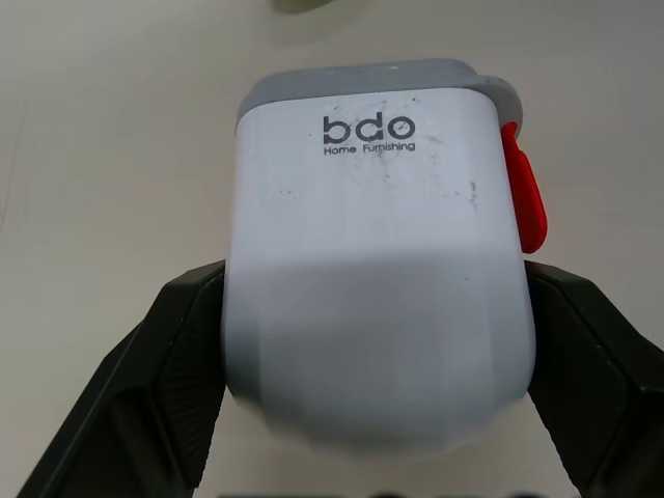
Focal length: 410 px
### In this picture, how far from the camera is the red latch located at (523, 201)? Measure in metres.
~0.095 m

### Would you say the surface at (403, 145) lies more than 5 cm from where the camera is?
yes

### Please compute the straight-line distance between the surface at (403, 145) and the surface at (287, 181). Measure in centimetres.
~2.5 cm

